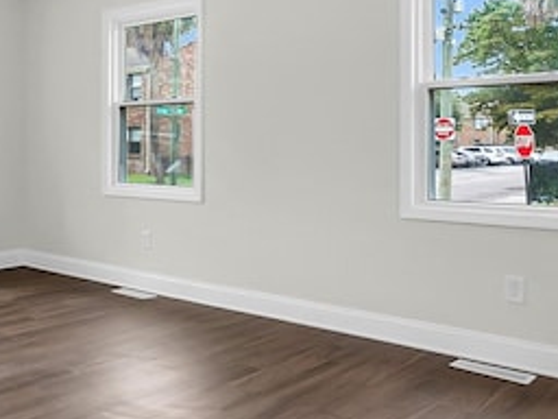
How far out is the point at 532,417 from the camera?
135 inches

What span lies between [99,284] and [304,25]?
2.71 metres

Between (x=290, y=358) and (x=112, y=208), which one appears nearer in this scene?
(x=290, y=358)

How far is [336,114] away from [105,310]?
2081mm

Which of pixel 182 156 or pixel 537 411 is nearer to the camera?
pixel 537 411

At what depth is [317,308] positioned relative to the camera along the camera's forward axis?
15.5 feet

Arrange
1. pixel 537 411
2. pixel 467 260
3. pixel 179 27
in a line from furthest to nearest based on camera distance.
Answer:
pixel 179 27 → pixel 467 260 → pixel 537 411

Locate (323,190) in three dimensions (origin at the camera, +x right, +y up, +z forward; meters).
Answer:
(0.26, 0.13, 4.65)

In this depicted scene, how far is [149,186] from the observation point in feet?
18.4

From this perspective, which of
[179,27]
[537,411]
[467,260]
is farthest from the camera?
[179,27]

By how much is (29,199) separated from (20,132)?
662mm

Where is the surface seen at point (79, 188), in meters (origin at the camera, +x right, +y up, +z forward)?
(-1.77, 0.17, 6.01)

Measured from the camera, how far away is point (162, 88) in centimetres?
555

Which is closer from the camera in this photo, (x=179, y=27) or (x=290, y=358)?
(x=290, y=358)

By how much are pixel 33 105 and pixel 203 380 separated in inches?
149

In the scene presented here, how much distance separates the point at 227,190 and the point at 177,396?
200 centimetres

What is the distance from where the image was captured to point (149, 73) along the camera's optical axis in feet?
18.5

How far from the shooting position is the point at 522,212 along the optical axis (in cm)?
408

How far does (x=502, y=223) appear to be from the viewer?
161 inches

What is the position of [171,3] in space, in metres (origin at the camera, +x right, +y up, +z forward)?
(-0.83, 1.61, 5.26)

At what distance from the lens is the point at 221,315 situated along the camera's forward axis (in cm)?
494

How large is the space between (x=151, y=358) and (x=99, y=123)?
8.63ft

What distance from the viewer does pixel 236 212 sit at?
5.06 metres
